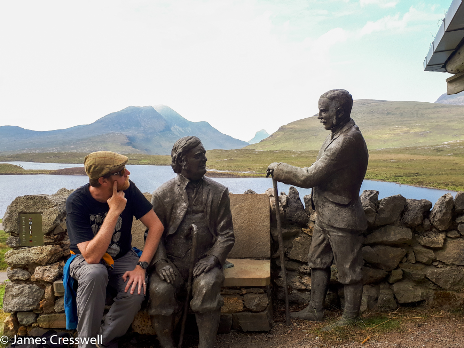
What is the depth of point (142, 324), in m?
2.701
